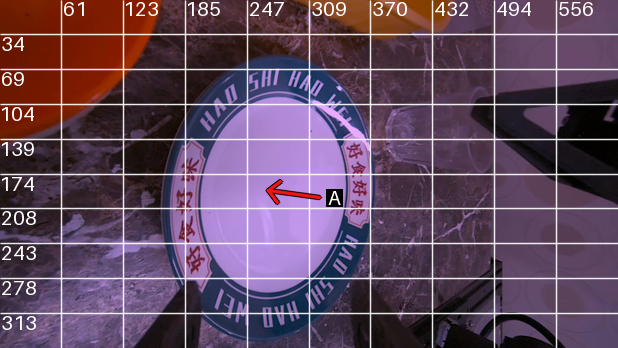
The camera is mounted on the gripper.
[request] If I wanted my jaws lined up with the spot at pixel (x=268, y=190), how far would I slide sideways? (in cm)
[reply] left: 0.2
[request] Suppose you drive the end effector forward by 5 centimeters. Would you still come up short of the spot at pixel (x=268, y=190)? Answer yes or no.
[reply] yes
